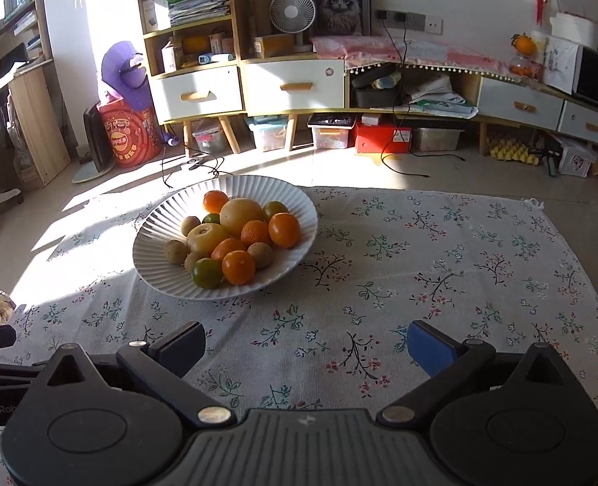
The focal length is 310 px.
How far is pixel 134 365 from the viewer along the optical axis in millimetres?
70

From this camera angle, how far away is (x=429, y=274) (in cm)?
30.8

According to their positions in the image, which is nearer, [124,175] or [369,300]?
[369,300]

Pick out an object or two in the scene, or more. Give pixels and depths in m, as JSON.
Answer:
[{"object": "white ribbed ceramic plate", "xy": [157, 235], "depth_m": 0.343}, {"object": "floral-print cotton cloth", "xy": [392, 260], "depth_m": 0.330}]

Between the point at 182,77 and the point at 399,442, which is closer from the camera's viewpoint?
the point at 399,442

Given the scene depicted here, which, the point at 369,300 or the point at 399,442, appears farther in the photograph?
the point at 369,300

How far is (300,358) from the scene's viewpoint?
0.246 m

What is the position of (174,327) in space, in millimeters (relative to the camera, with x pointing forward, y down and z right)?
(283, 82, -122)

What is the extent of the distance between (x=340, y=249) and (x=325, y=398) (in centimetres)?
17.3

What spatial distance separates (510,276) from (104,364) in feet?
1.222

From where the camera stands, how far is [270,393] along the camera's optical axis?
0.225m

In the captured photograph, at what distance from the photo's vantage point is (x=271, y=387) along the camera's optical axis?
9.02 inches

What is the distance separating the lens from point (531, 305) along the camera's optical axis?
10.37 inches

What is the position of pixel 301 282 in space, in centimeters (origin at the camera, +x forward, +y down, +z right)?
(30.8, 3.9, 0.3)

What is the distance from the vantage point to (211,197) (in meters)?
0.364

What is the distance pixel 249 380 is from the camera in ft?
0.777

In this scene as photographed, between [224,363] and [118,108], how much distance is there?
1.337m

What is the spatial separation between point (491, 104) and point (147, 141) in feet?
4.926
